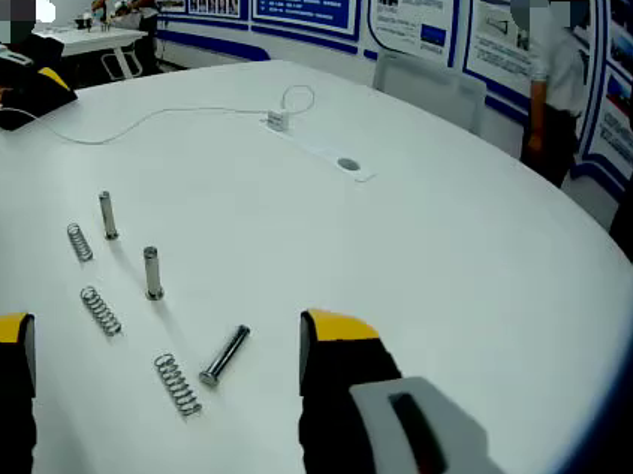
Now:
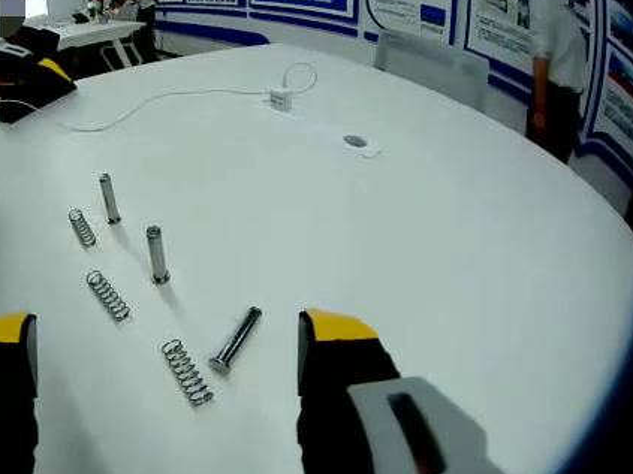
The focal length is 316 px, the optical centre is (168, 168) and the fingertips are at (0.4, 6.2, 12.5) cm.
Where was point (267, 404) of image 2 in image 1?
[253, 415]
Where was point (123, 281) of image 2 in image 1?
[117, 297]
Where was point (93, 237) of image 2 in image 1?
[90, 251]
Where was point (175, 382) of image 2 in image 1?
[166, 393]
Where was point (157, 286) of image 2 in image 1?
[152, 302]
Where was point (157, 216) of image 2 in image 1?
[153, 231]
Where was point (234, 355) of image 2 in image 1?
[222, 369]
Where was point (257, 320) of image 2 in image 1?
[246, 337]
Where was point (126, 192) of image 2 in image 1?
[124, 207]
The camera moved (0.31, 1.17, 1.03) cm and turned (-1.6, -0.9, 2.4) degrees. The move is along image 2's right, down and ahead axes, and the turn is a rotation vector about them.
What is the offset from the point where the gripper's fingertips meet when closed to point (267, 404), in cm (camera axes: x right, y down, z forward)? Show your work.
In image 1: (253, 415)
Lens distortion: too large to triangulate
Depth by eye ≈ 15.9 cm
Right of the camera ≈ 6.6 cm
Down from the camera ≈ 15.7 cm
From the fingertips = (right, down, depth) - fingertips = (6.6, 15.7, 15.9) - (0.4, 6.2, 12.5) = (6.2, 9.5, 3.4) cm
Is that point where the fingertips would close? no
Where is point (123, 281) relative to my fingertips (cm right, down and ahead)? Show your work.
In image 1: (117, 297)
Lens distortion: small
Corrected for the turn = (117, 297) rotated by (1.6, 0.9, -2.4) degrees = (128, 288)
Parallax in y = 288 - 281 = 7 px, too small to triangulate
Depth by eye ≈ 26.7 cm
Right of the camera ≈ -4.0 cm
Down from the camera ≈ 10.1 cm
From the fingertips = (right, down, depth) - fingertips = (-4.0, 10.1, 26.7) - (0.4, 6.2, 12.5) = (-4.4, 3.9, 14.2) cm
Is that point where the fingertips would close? no
